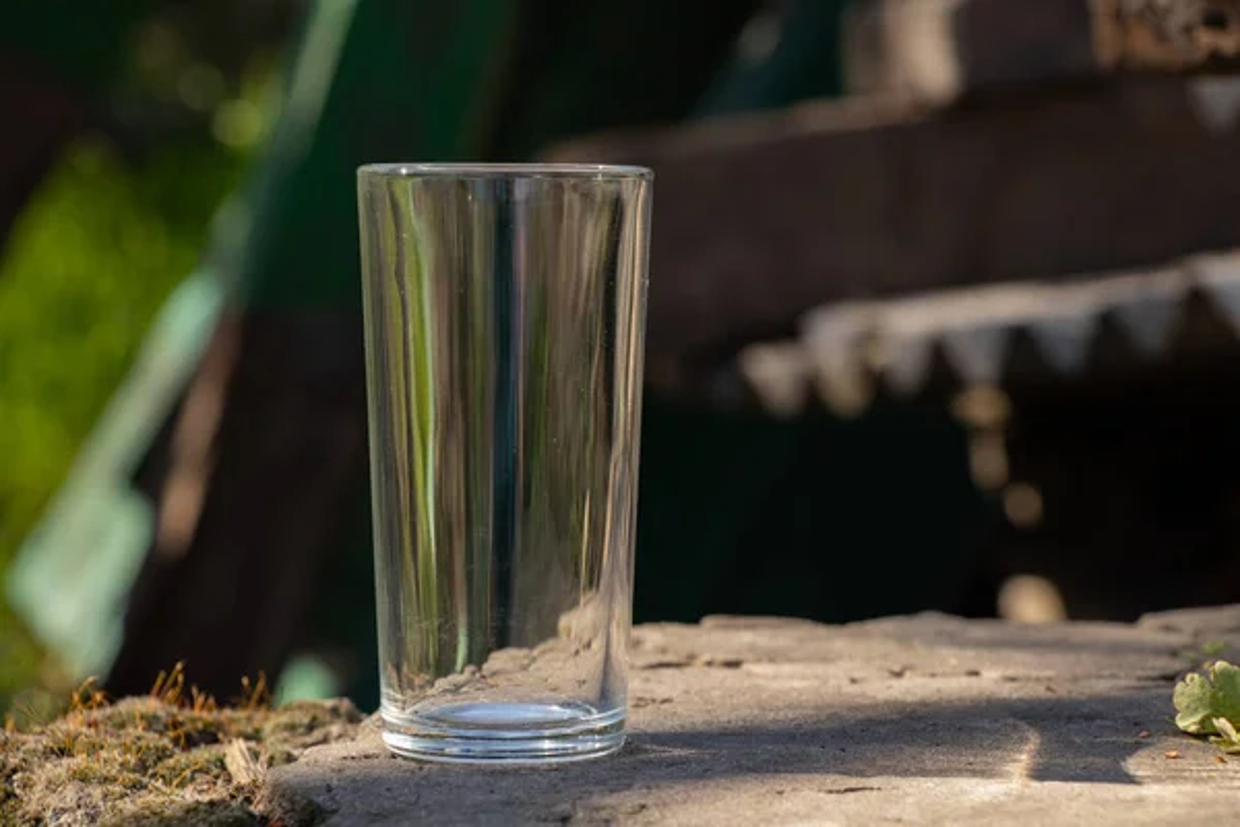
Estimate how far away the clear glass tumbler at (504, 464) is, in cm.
91.3
